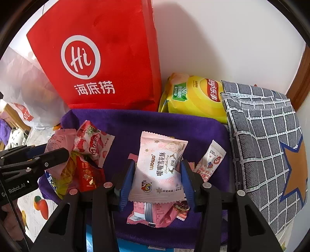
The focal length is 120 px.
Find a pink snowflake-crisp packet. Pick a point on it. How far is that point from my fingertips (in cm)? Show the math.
Where the fingertips would meet: pixel (158, 164), depth ≈ 12.9 cm
Pink snowflake-crisp packet: pixel (160, 168), depth ≈ 10.2 cm
Ahead = object depth - fingertip depth = 10.2 - 12.9 = -2.7 cm
Right of the fingertips ≈ 0.2 cm
Down from the fingertips ≈ -0.4 cm
Total distance = √(ahead² + right² + down²) = √((-2.7)² + 0.2² + (-0.4)²) = 2.7 cm
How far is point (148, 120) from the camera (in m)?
0.21
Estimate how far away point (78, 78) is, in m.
0.16
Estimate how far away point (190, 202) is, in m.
0.07
